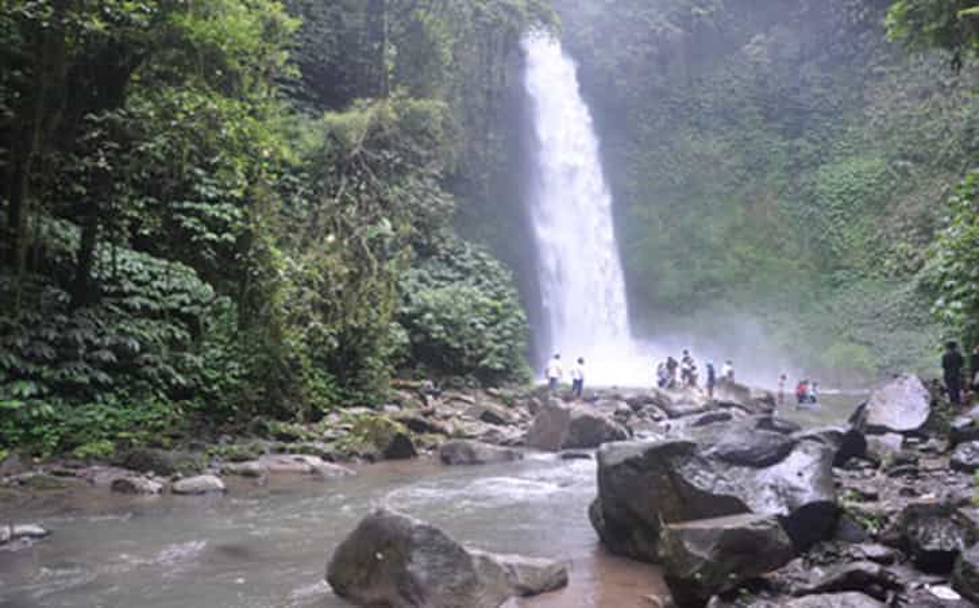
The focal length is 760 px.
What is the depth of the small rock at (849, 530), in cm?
562.1
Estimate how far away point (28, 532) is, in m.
6.14
